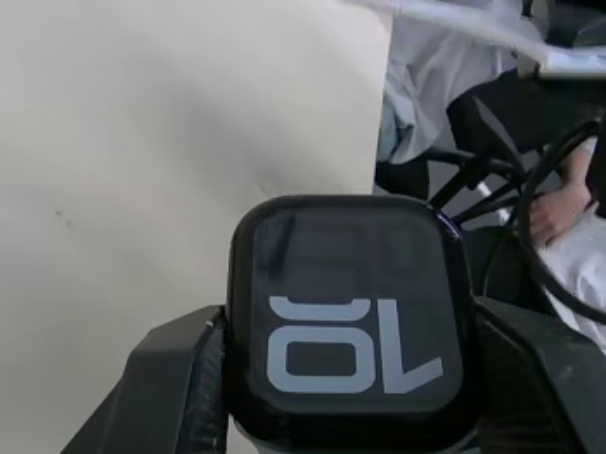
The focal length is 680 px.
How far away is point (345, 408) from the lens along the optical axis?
0.09 m

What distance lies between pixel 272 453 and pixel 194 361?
0.064ft

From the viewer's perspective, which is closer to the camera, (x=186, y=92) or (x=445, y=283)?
(x=445, y=283)

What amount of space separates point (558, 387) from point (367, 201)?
4.8cm

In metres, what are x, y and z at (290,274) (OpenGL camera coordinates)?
(-0.002, -0.007, -0.098)

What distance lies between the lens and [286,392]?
0.09 metres

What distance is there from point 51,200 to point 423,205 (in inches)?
5.92

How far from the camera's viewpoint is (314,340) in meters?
0.09

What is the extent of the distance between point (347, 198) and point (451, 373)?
3.5 cm

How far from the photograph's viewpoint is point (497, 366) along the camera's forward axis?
0.08 metres

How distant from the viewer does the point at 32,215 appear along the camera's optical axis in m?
0.21

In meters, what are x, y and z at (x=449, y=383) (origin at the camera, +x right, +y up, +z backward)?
(0.019, -0.020, -0.086)

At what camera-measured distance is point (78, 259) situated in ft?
0.71

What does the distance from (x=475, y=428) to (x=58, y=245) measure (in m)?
0.16

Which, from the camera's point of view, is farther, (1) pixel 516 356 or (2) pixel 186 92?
(2) pixel 186 92

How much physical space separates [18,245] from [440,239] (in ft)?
0.48

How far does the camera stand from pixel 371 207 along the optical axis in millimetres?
108

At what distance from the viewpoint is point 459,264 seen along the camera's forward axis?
0.327 ft

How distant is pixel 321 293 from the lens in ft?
0.31

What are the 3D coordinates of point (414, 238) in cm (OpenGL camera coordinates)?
(1.7, -0.2, -10.3)
